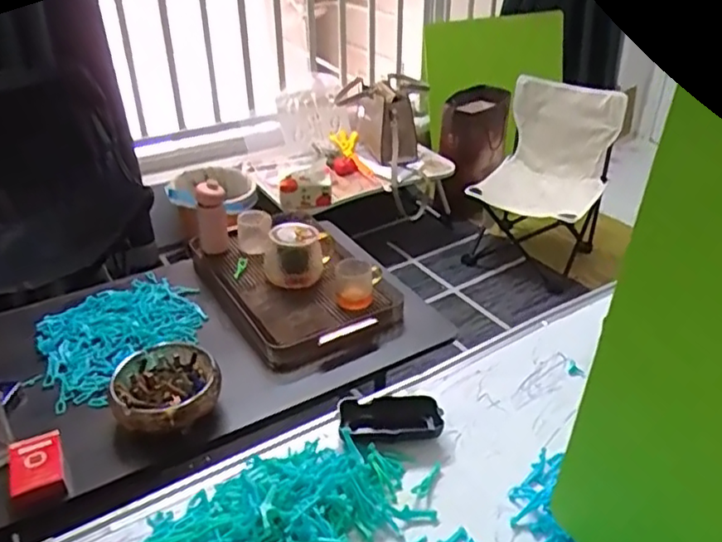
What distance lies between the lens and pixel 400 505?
1.941 feet

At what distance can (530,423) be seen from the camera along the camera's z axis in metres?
0.69

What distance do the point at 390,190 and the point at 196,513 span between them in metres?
1.35

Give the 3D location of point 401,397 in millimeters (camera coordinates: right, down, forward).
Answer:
(46, 142, 700)

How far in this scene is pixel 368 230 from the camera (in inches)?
76.20

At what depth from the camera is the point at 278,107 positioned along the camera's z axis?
6.338 feet

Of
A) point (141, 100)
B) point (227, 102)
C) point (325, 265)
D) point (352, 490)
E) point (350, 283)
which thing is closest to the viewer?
point (352, 490)

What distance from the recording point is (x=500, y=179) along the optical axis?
192.2 centimetres

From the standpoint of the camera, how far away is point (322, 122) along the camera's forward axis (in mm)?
1998

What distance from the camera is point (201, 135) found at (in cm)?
188.3

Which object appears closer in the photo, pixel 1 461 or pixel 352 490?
pixel 352 490

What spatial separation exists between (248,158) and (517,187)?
2.723ft

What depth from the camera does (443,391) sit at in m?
0.73

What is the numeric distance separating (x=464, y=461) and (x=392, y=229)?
55.47 inches

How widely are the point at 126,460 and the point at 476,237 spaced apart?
1423 millimetres

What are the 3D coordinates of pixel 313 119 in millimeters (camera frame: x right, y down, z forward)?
(-152, -485, 1998)

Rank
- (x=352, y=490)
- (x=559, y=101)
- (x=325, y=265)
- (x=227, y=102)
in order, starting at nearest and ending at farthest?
(x=352, y=490), (x=325, y=265), (x=559, y=101), (x=227, y=102)

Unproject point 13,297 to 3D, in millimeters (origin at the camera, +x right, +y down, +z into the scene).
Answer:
(-728, 55, 1304)

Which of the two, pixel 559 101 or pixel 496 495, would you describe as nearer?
pixel 496 495

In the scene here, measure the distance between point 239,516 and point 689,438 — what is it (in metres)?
0.38

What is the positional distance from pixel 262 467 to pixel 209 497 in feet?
0.18

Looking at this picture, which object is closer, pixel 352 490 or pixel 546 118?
pixel 352 490

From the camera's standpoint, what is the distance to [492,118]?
2013 mm
